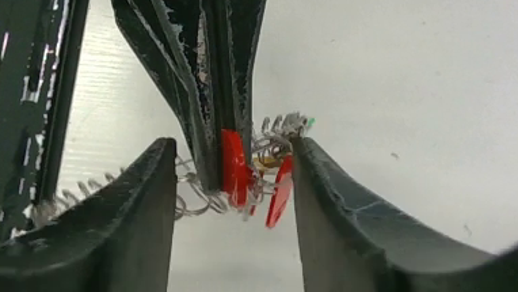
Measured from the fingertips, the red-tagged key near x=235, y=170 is 0.020 meters away.
